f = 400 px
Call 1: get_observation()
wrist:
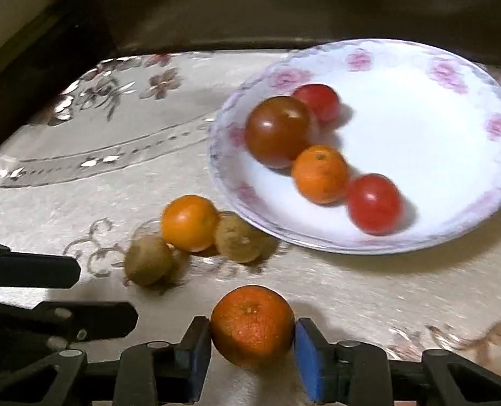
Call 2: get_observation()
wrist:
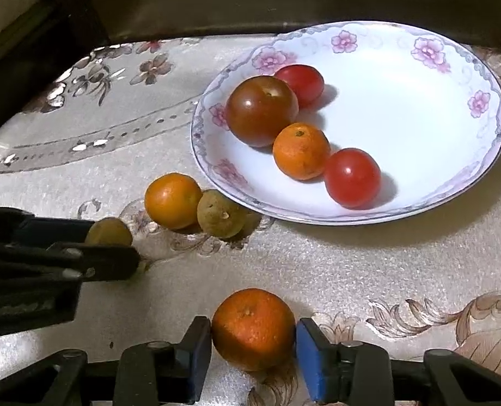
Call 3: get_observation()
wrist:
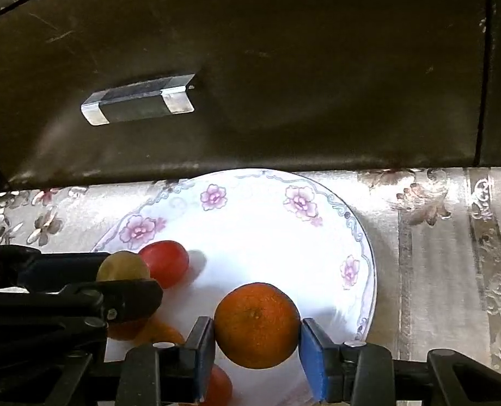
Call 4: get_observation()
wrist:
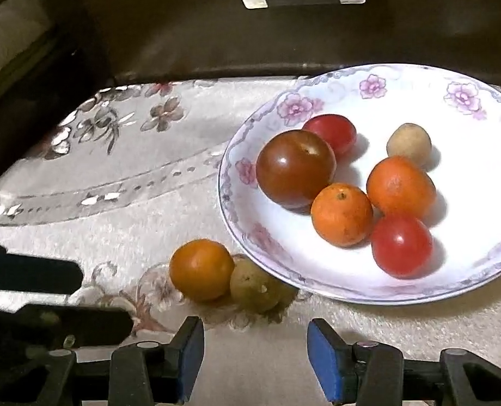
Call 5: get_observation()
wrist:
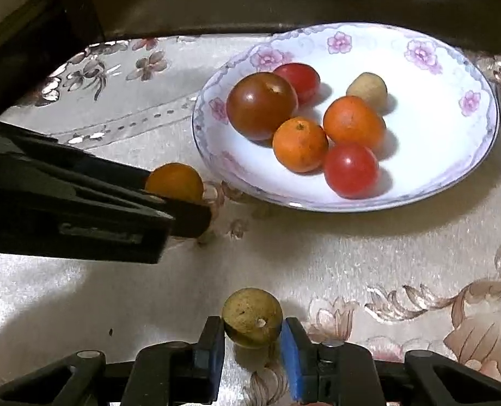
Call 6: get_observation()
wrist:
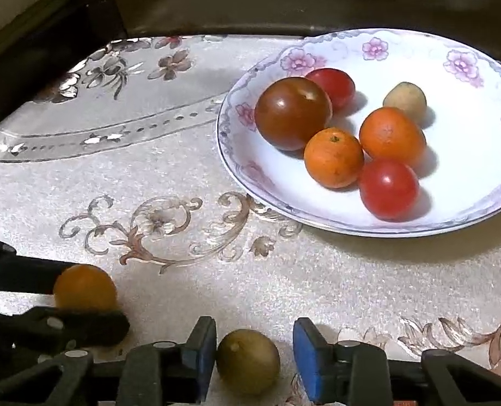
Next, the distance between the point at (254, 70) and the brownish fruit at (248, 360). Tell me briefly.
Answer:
Straight line: 18.2 centimeters.
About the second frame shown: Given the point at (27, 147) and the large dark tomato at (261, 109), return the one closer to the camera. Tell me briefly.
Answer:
The large dark tomato at (261, 109) is nearer the lens.
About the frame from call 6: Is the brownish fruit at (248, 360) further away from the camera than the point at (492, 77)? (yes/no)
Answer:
No.
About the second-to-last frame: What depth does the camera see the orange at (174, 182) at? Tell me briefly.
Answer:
It's roughly 21.2 centimeters from the lens.
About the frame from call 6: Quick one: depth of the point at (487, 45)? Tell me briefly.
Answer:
Approximately 24.6 centimeters.
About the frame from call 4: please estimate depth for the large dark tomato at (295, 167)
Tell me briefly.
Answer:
Roughly 19.8 centimeters from the viewpoint.
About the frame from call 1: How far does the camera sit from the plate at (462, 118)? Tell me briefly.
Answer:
Roughly 22.0 centimeters.
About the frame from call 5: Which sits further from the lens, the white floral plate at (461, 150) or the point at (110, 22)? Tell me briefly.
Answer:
That would be the point at (110, 22).
